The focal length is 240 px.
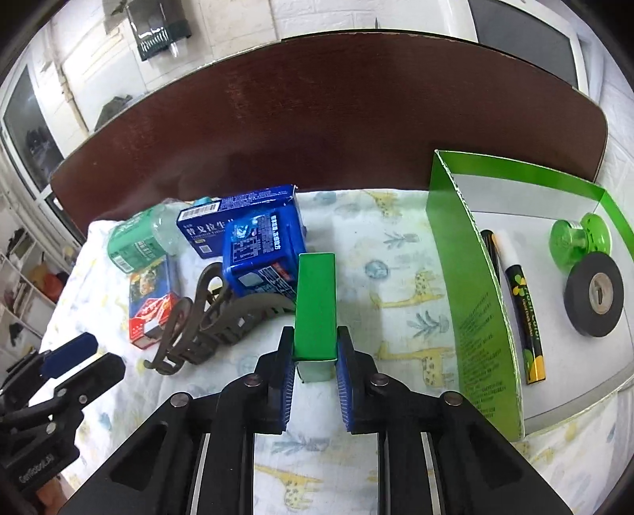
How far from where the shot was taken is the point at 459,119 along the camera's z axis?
5.85 inches

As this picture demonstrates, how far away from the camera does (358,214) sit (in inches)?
9.08

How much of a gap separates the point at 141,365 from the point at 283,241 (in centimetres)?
17.7

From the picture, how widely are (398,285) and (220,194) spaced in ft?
0.673

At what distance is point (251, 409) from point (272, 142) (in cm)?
20.5

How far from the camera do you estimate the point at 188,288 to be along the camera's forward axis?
0.701 feet

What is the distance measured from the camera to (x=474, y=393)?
106mm

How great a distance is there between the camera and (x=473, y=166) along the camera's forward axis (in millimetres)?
170

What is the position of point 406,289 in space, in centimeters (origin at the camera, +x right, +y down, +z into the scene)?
(7.0, 1.5, 17.9)

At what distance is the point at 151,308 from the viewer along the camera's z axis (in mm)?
186

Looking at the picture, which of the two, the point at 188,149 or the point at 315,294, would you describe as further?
the point at 188,149

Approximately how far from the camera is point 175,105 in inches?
6.35

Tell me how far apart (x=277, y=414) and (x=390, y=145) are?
0.208m

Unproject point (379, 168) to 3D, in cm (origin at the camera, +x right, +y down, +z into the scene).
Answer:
(5.9, -9.3, 20.4)

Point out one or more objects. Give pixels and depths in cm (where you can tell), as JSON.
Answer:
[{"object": "dark strap", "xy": [206, 320], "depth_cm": 15.1}, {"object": "marker", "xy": [519, 301], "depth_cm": 13.8}, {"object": "blue carton", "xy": [261, 253], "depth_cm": 14.9}, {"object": "green box", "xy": [316, 301], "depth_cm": 12.1}, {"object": "tape roll", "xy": [594, 292]}, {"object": "green tray", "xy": [471, 301], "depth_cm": 12.4}]

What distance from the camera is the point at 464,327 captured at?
0.433 feet

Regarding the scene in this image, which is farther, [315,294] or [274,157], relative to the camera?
[274,157]
